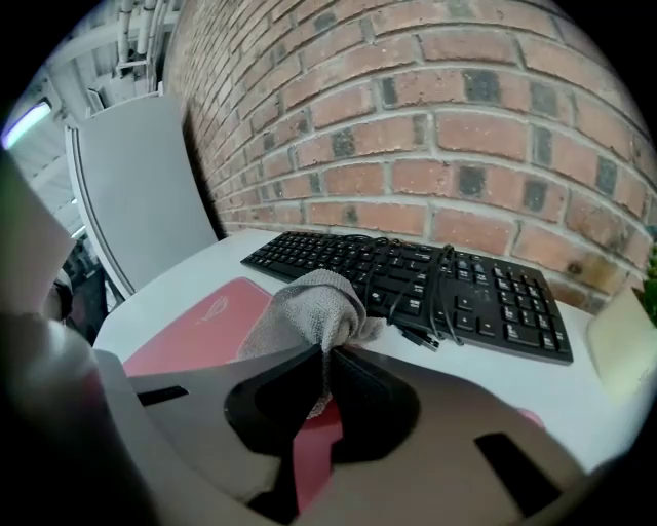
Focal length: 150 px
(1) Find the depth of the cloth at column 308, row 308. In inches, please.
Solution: 4.5 inches.
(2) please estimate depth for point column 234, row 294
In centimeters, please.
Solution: 20.4 centimeters.
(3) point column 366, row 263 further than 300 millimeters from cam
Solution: Nope.
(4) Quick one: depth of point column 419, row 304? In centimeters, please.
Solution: 11.6 centimeters.
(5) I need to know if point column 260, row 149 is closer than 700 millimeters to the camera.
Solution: Yep.
